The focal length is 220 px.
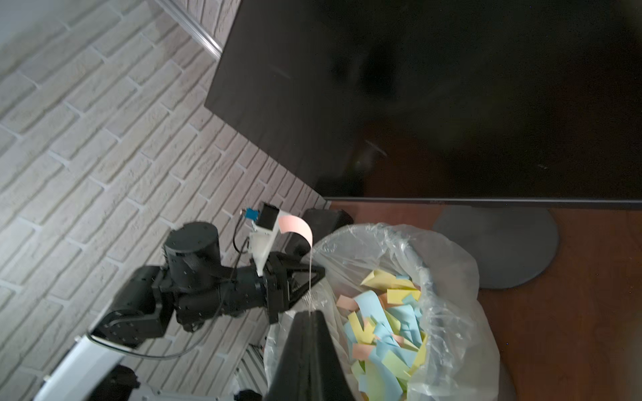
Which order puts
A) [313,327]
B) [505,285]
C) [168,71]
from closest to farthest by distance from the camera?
[313,327], [505,285], [168,71]

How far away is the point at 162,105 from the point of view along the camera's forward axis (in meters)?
0.68

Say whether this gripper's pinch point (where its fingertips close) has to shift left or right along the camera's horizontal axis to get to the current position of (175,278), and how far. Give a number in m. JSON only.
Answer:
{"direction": "left", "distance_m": 0.169}

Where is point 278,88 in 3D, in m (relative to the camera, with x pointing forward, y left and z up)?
(0.312, 0.045, 0.141)

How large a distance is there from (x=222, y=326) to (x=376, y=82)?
822 millimetres

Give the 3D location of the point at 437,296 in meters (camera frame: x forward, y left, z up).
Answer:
(0.185, -0.104, -0.076)

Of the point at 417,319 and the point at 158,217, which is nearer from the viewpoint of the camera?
the point at 417,319

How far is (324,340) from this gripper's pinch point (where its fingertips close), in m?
0.02

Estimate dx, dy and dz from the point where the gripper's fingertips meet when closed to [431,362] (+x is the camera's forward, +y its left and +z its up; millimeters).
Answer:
(66, -86, -59)

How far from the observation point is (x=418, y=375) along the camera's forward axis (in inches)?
6.65

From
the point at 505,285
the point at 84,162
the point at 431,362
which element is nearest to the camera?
the point at 431,362

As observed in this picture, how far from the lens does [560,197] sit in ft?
0.76

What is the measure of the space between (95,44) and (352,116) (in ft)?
2.51

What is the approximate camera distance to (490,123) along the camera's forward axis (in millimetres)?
201

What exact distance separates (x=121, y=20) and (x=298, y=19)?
2.436 feet

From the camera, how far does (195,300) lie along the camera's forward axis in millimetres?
297

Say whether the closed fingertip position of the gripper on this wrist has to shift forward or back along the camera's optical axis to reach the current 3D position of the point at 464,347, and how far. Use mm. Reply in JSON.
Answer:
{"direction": "forward", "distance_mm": 67}

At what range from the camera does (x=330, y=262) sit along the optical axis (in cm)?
36.4

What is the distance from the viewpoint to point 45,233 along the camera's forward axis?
1.797 ft

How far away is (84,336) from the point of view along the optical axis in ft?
0.90

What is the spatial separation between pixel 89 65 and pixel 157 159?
0.27 m

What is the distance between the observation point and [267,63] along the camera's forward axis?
0.921ft

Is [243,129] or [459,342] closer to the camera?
[459,342]

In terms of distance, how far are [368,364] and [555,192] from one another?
296 mm

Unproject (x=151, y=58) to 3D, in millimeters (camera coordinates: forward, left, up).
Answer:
(668, 473, 385)

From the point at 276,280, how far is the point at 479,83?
29.0 cm

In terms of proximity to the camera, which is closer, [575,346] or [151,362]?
[575,346]
